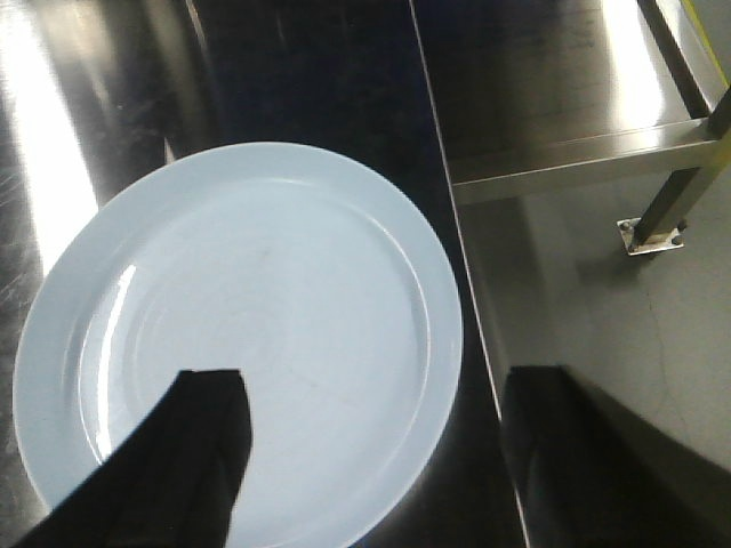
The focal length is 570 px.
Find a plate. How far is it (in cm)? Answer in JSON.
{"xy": [275, 262], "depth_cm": 26.6}
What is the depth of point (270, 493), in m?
0.22
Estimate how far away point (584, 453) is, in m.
0.09
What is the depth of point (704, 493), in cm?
7.3
